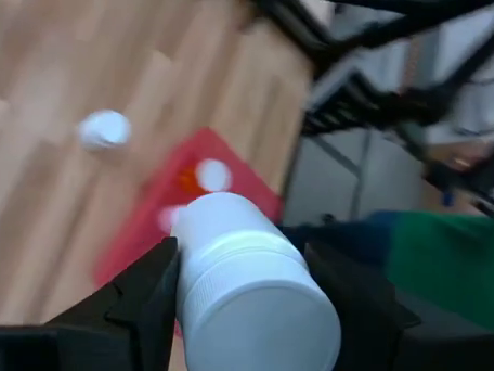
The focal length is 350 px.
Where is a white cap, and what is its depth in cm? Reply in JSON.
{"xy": [103, 128], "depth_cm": 38.5}
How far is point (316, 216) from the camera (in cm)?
206.1
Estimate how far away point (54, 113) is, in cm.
42.0
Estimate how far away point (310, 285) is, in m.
0.074
